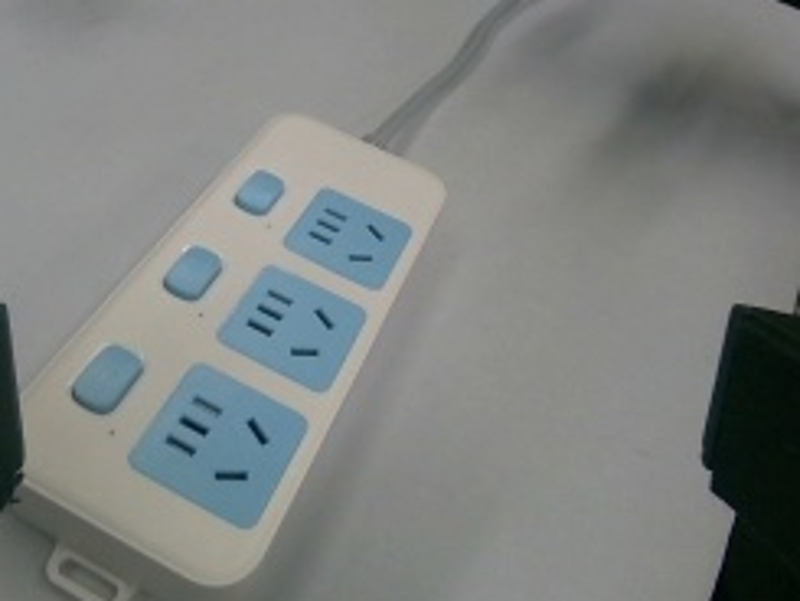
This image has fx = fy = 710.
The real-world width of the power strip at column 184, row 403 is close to 7 centimeters.
